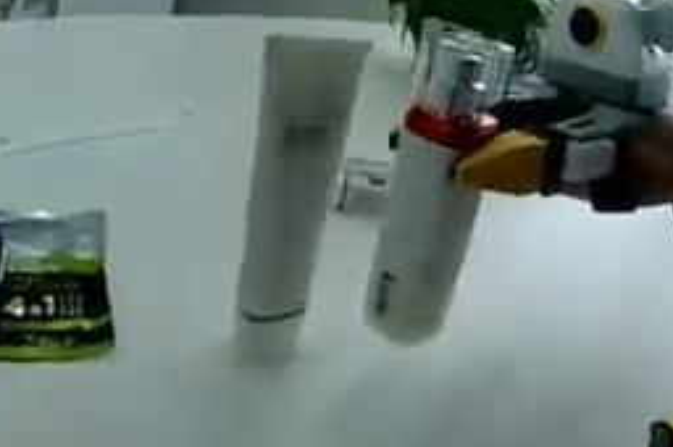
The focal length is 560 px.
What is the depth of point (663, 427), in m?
0.094
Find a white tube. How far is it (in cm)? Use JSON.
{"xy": [308, 98], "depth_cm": 25.4}
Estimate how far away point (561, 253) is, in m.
0.514
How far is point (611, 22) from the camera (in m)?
0.275
